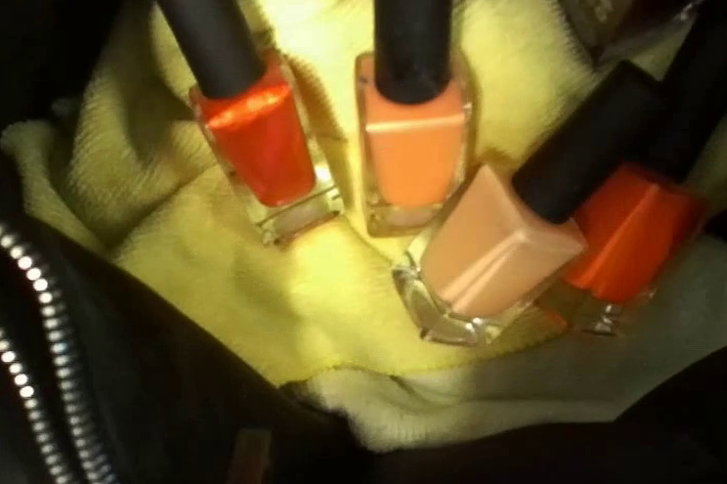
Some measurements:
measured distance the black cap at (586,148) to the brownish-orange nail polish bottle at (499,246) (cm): 3.0
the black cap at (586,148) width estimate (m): 0.017
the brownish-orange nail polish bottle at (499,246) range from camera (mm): 188
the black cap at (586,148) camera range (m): 0.178
